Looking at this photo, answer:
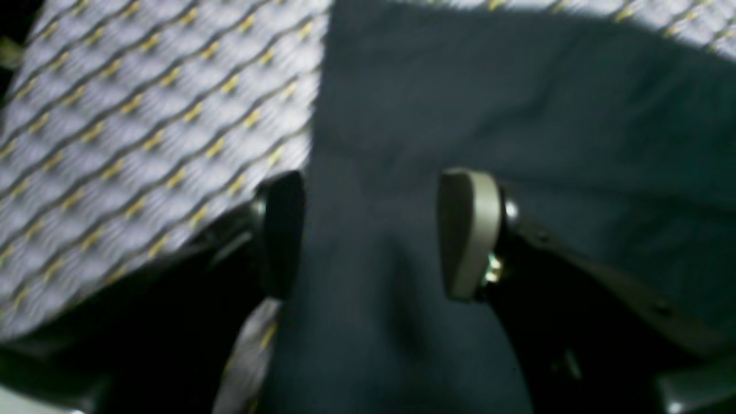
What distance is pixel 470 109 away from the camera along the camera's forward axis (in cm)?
19.4

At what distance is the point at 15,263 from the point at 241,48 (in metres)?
0.193

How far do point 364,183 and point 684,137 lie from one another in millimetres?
196

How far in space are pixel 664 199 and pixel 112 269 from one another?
0.331m

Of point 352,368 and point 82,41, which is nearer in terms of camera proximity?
point 352,368

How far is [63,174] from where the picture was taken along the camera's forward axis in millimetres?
196

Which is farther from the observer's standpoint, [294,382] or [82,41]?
[82,41]

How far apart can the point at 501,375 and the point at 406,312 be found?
0.205ft

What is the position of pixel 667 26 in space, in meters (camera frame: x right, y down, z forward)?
(0.189, -0.118, 0.197)

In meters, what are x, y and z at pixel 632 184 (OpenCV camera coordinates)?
(0.153, -0.015, 0.183)

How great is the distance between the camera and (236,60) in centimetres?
20.4

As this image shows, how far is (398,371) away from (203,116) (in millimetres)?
196

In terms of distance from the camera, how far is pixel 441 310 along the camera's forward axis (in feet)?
0.587

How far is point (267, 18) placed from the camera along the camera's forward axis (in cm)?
20.8

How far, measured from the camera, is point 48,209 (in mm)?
192

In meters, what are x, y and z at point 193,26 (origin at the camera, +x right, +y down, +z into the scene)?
(-0.122, -0.124, 0.209)

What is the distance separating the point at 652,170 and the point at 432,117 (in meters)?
0.134

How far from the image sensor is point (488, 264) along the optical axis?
86 mm

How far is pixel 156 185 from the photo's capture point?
194mm

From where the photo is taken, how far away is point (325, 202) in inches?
7.44
